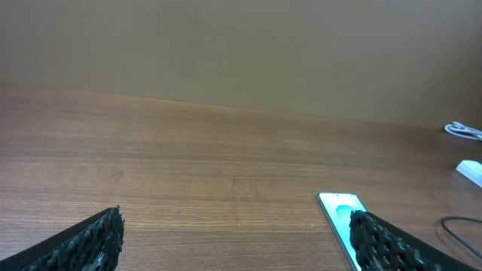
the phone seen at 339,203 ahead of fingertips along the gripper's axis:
8.7 inches.
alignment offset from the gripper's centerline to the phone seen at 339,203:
Right: 5.9 inches, down: 7.3 inches.
